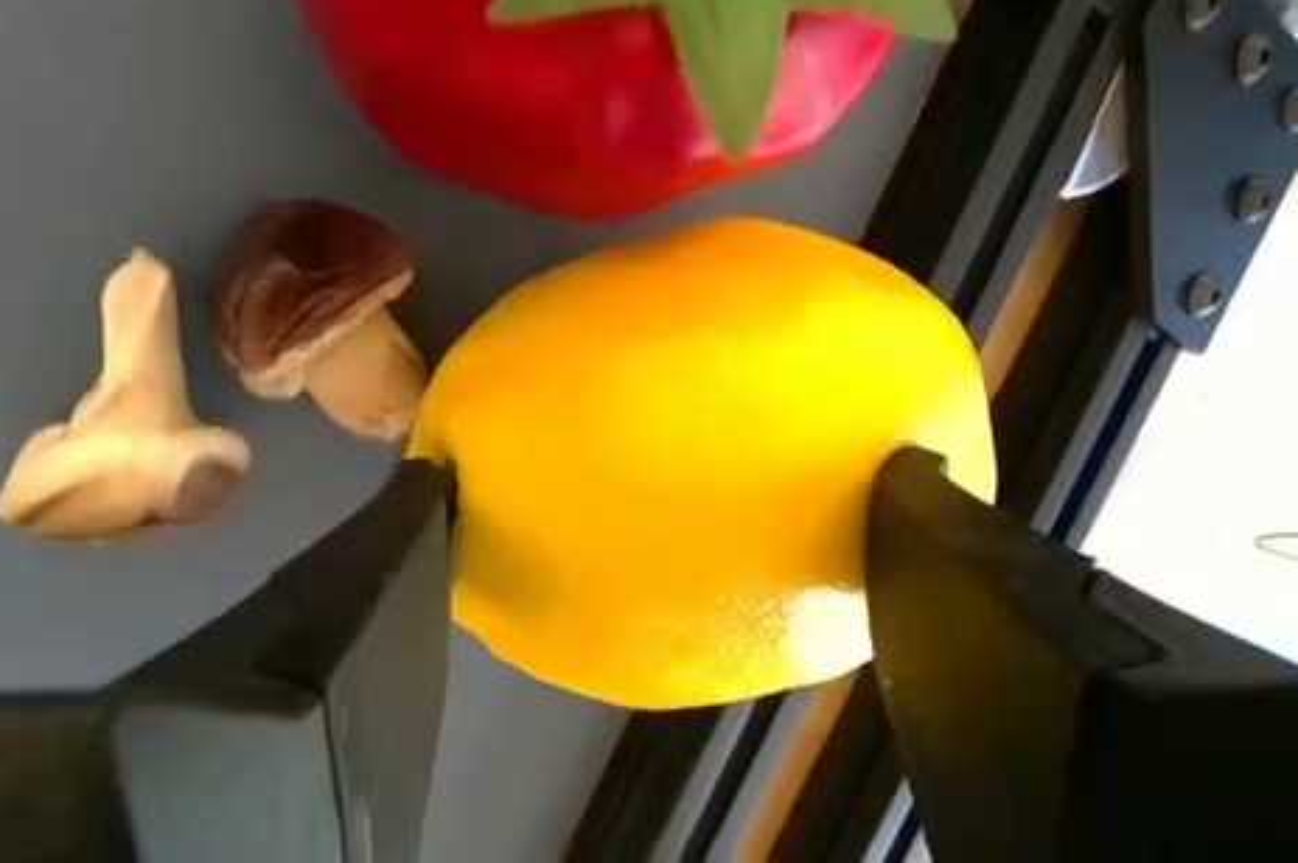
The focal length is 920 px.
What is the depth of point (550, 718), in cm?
16.0
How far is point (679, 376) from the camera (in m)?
0.091
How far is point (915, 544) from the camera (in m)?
0.082
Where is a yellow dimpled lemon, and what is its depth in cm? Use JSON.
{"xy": [677, 402], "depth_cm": 9.0}
